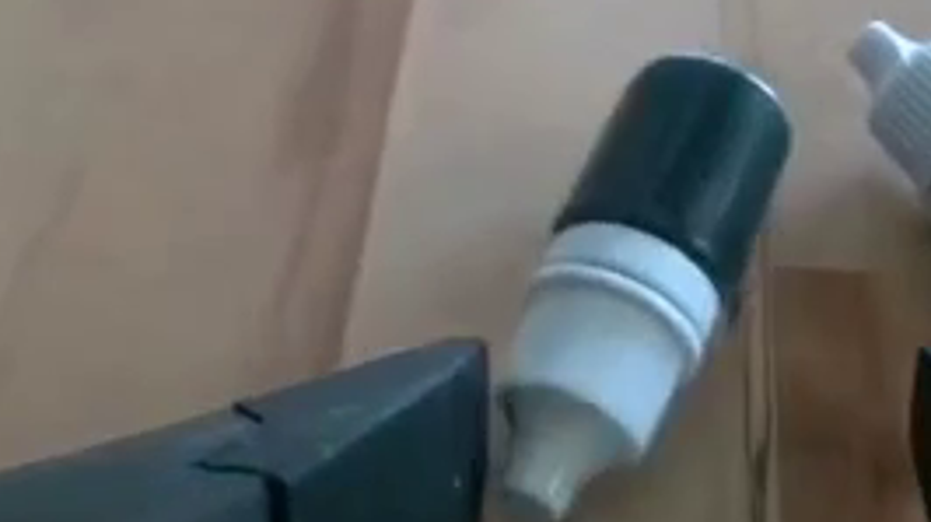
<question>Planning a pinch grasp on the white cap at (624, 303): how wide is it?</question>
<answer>Looks like 1.6cm.</answer>
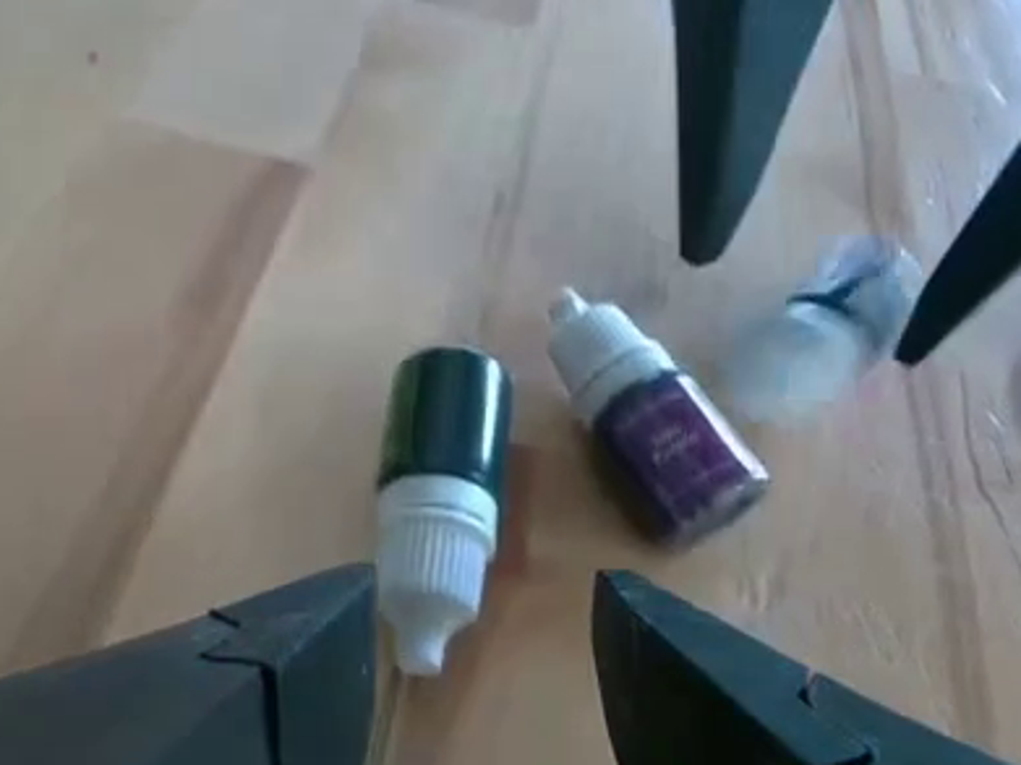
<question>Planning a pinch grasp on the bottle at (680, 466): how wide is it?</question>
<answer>Looks like 1.9cm.</answer>
